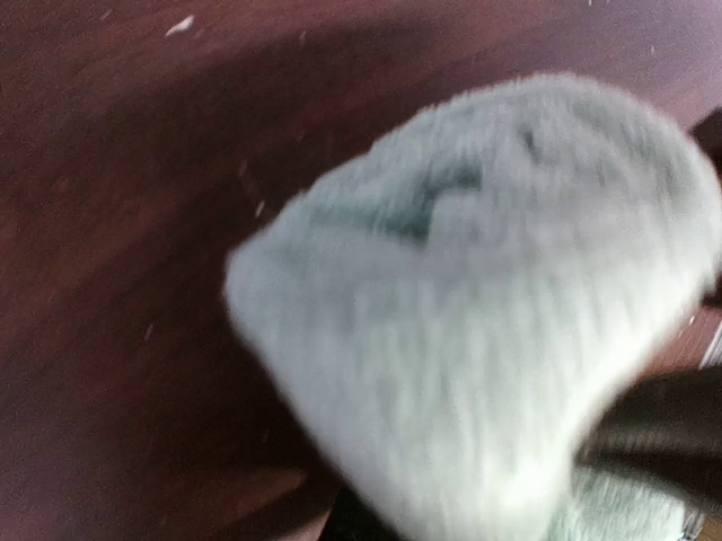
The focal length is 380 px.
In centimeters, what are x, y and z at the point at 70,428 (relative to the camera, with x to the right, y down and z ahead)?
(-6.8, 3.3, 6.3)

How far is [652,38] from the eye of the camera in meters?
0.143

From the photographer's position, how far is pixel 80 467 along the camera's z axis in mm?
64

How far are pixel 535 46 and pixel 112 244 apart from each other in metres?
0.135

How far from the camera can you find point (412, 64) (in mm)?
85

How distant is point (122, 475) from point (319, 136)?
0.301ft

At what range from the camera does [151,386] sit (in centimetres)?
7.1

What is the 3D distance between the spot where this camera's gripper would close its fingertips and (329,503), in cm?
1.6

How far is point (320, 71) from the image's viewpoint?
0.076 m

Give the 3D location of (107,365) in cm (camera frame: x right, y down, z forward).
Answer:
(-5.5, 1.8, 6.6)

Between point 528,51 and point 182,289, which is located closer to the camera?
point 182,289

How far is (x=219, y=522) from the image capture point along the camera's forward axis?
0.081m

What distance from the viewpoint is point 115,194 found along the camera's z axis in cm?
6.2

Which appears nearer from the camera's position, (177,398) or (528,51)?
(177,398)

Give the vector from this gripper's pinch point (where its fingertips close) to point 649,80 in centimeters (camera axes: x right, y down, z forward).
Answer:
(14.4, -15.8, 4.9)

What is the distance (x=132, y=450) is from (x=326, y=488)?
2.05 inches

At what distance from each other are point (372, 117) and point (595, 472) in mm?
96

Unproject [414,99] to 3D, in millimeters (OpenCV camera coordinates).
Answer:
(11, -46, 87)

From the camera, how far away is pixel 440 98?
0.296 ft

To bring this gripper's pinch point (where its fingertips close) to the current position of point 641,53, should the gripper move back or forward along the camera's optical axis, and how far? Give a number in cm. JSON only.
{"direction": "forward", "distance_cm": 4.4}

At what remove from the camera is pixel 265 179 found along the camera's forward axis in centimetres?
7.5

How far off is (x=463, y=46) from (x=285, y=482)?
128mm

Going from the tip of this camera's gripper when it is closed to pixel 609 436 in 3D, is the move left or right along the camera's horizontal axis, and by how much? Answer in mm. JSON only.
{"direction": "right", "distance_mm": 41}

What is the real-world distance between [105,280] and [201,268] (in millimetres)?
21
